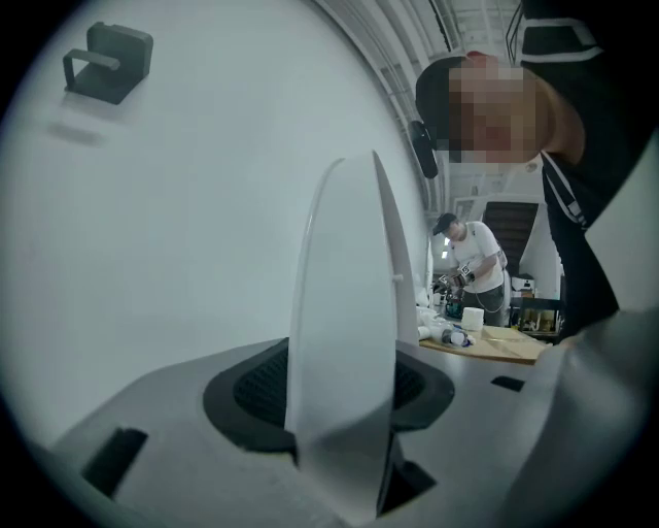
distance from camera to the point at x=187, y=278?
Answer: 21.7 cm
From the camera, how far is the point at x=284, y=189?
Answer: 36.7 cm
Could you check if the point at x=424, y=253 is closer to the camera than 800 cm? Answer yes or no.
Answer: Yes
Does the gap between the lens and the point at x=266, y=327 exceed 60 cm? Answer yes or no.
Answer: No
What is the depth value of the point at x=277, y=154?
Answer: 33.5 cm
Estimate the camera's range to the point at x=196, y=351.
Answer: 22.0 cm
